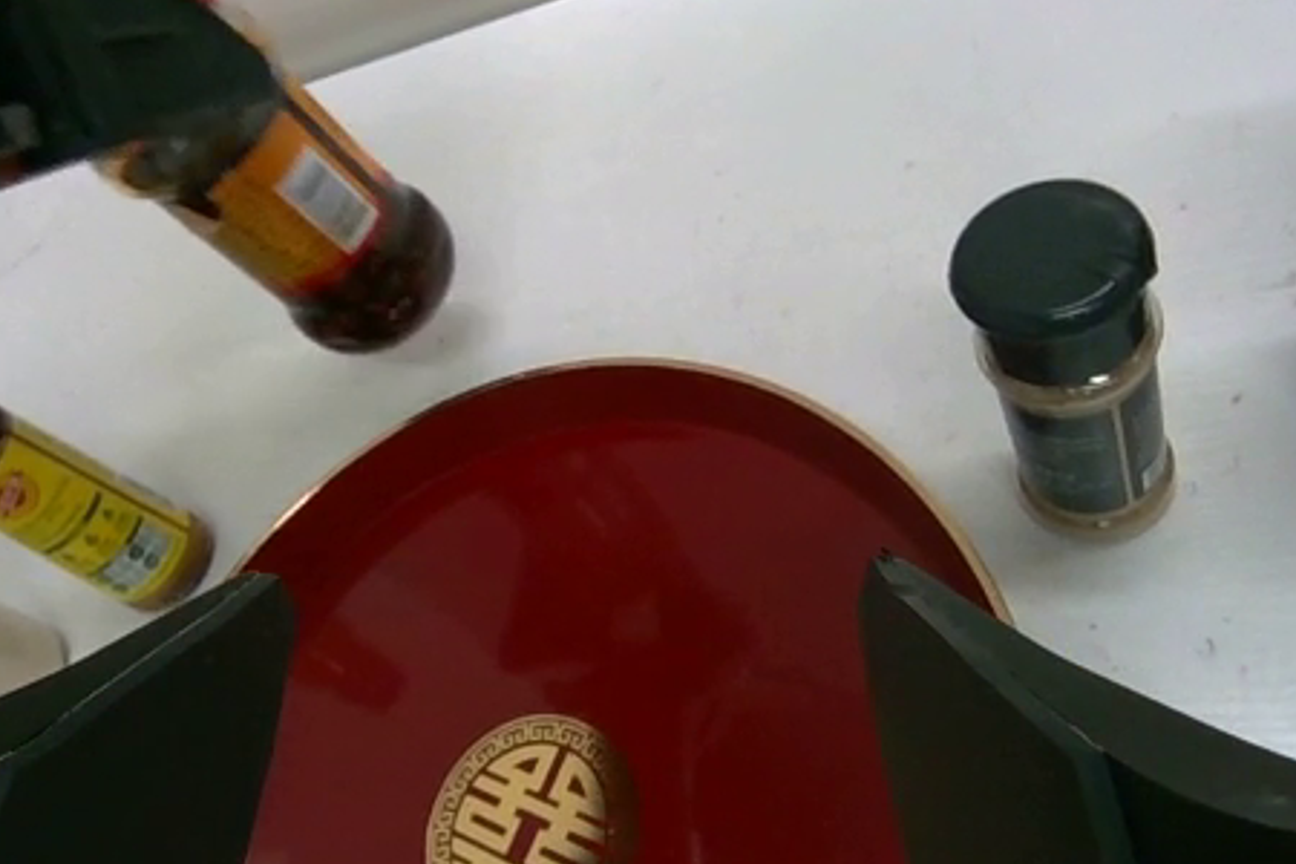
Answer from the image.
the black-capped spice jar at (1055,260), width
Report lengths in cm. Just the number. 3.6
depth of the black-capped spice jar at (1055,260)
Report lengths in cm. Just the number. 23.5
